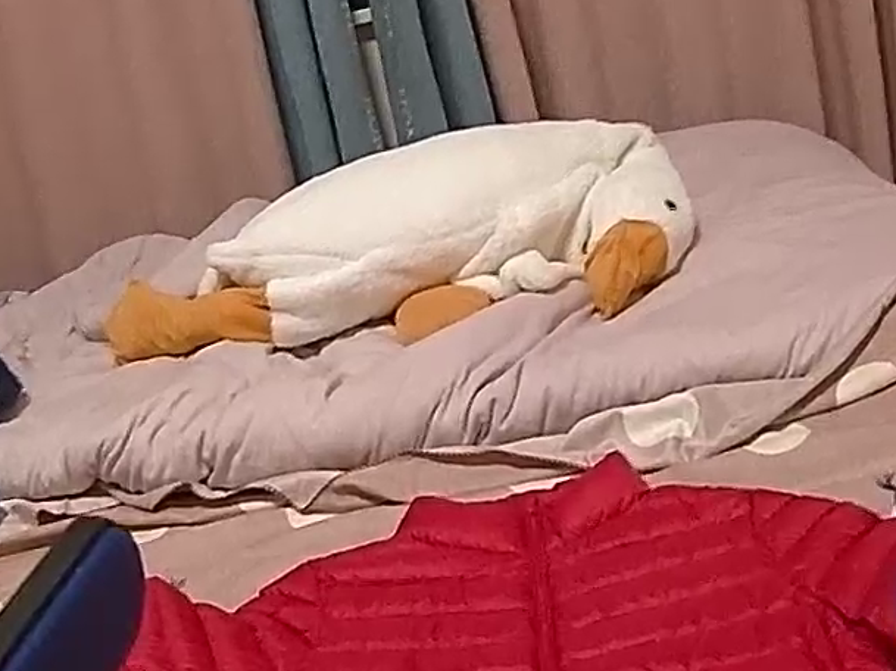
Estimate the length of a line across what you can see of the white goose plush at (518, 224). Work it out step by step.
Physical size ≈ 56.3 cm
Opposite edges: (207, 263), (691, 203)
Apparent size = √((691 − 207)² + (263 − 203)²) = 488 px
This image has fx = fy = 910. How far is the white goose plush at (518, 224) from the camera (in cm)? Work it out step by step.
Distance = focal length × physical size / apparent size = 910 × 56.3 / 488 = 105.0 cm
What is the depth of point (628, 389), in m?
0.80
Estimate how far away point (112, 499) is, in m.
0.83
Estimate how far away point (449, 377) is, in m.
0.82
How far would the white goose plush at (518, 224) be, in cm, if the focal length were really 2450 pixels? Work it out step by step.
Distance = focal length × physical size / apparent size = 2450 × 56.3 / 488 = 282.7 cm
